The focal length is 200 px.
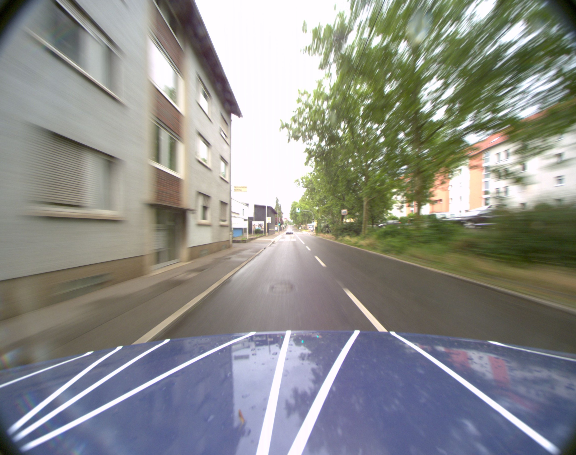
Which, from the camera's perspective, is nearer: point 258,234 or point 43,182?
point 43,182

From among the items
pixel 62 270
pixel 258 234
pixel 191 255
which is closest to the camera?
pixel 62 270

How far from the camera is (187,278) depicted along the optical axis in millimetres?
6565

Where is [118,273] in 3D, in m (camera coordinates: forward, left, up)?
(5.30, 4.47, -1.14)

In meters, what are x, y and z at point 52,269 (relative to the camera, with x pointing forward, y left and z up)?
(3.83, 4.48, -0.75)

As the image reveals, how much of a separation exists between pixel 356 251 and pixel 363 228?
16.5ft

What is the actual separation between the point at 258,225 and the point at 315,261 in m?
27.1

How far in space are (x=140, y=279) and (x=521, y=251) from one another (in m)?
10.3

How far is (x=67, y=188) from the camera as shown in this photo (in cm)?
414

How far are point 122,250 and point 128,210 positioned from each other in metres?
1.11

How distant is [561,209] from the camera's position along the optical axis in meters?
4.79

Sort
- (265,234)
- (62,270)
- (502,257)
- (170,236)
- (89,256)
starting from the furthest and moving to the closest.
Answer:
(265,234), (170,236), (502,257), (89,256), (62,270)

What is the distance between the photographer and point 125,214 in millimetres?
5522

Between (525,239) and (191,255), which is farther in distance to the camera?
(191,255)

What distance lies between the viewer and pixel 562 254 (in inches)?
169

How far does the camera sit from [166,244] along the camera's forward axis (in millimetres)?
8009

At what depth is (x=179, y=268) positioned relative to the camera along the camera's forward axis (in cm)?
817

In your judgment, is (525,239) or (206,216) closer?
(525,239)

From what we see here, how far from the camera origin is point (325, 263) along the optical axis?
9.13 metres

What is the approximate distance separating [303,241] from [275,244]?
3.89 meters

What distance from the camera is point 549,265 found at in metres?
4.53

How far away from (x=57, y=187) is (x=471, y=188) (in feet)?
154

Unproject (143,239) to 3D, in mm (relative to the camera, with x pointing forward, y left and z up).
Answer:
(6187, 4454, -310)
